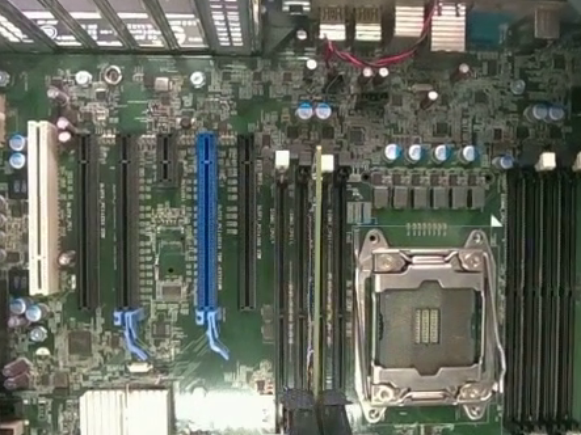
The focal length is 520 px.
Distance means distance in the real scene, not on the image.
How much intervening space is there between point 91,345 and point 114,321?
26 mm

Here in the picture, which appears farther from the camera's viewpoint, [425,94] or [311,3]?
[425,94]

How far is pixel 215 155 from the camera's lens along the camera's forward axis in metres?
0.27

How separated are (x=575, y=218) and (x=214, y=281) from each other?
0.20 m

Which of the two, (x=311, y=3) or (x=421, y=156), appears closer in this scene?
(x=311, y=3)

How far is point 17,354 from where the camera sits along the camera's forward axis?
0.870ft

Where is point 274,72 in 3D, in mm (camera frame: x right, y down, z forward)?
(-8, -76, 276)

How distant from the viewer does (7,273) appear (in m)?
0.27

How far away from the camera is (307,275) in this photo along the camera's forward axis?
271mm

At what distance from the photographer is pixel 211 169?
26.4 cm

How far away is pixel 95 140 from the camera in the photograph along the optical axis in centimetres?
26.6

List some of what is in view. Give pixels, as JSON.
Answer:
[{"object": "ram stick", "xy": [319, 264]}]

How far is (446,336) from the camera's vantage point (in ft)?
0.90

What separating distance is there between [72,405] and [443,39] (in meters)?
0.26

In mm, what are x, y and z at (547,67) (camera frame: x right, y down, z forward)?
(140, -82, 284)

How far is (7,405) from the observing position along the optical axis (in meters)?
0.26

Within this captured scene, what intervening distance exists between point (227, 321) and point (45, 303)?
0.10 meters
